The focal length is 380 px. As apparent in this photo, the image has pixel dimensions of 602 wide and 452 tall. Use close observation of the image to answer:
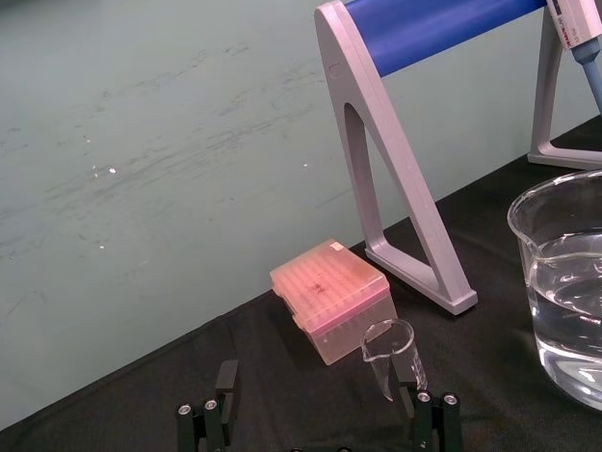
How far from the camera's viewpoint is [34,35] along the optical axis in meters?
0.52

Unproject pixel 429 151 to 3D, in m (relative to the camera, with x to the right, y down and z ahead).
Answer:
(0.263, -0.152, 0.783)

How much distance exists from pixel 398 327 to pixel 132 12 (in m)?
0.57

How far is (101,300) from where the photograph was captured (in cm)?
66.3

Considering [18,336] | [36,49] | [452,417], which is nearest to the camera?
[452,417]

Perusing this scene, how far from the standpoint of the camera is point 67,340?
2.194 ft

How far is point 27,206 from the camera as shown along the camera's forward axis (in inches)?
22.64

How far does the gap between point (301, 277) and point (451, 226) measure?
0.565ft

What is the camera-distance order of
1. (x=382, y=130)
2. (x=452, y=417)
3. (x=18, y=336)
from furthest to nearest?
1. (x=18, y=336)
2. (x=382, y=130)
3. (x=452, y=417)

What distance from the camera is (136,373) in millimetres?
389

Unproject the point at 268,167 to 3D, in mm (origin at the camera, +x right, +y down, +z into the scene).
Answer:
(-59, -106, 688)

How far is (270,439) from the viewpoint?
26.8 cm

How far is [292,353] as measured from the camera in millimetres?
339

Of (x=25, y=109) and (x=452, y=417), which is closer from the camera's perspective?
(x=452, y=417)

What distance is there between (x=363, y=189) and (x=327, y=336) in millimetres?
142

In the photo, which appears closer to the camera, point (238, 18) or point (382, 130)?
point (382, 130)

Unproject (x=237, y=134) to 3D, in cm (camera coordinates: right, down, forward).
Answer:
(-10.8, -15.6, 65.3)

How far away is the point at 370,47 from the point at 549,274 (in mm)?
197

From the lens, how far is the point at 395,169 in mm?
288

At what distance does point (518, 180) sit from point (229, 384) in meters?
0.40

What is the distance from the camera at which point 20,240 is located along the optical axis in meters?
0.59

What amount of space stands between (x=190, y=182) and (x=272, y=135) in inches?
6.44
